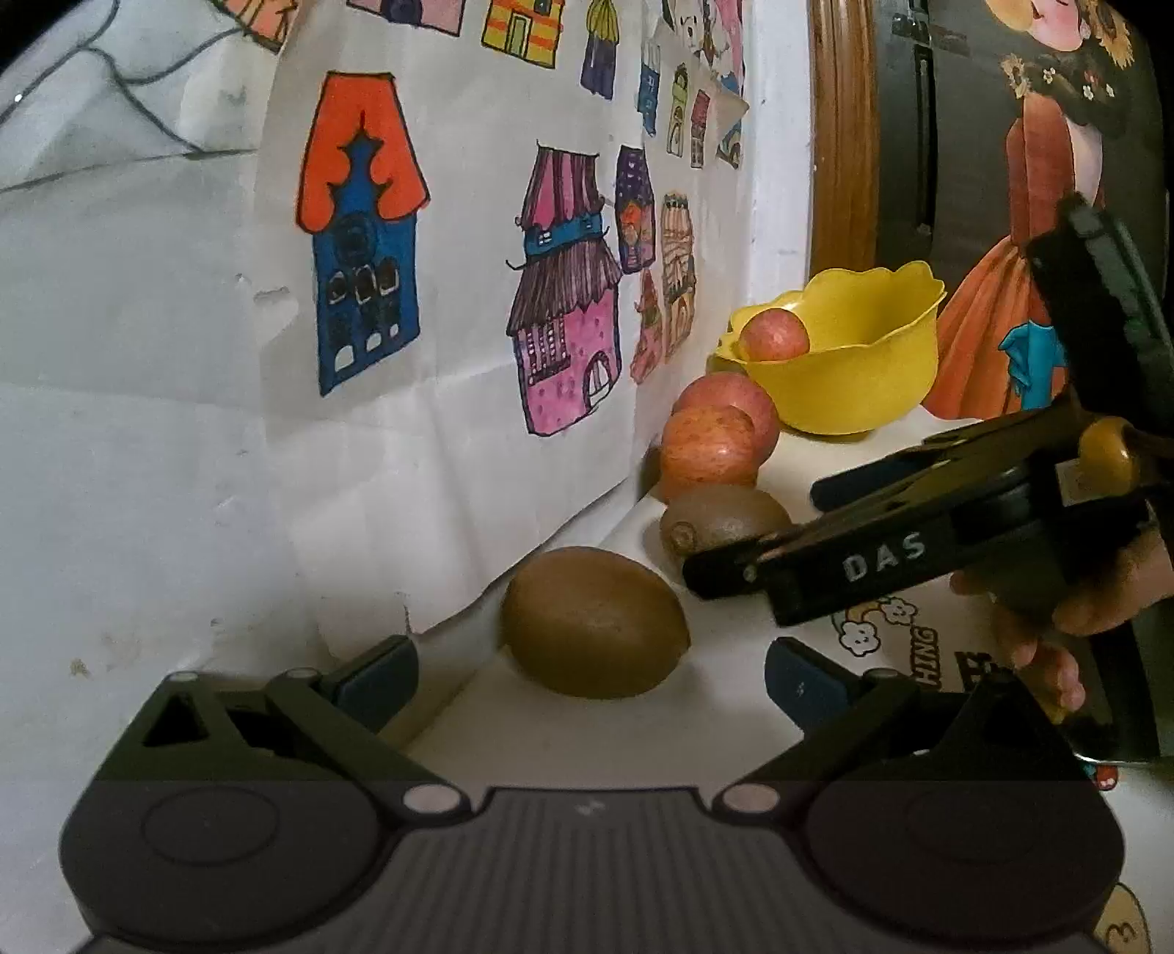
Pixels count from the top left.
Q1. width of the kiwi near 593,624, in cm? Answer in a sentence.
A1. The real-world width of the kiwi near 593,624 is close to 6.7 cm.

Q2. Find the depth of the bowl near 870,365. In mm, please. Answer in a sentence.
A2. The estimated depth of the bowl near 870,365 from the camera is 350 mm.

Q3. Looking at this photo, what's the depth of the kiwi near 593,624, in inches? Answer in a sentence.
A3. Looking through the camera, the kiwi near 593,624 is about 6.8 in away.

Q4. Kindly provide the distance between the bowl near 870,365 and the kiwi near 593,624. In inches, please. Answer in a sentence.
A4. The vector from the bowl near 870,365 to the kiwi near 593,624 has a length of 12.0 in.

